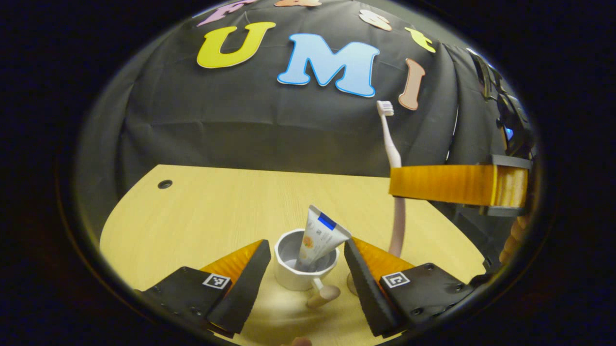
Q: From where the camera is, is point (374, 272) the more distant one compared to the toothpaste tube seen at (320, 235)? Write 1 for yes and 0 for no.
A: 0
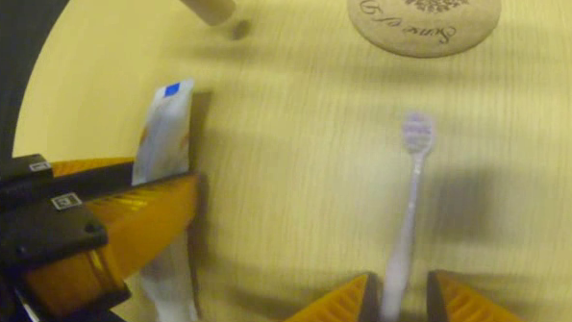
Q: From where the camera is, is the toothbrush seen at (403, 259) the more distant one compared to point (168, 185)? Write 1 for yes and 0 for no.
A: 0
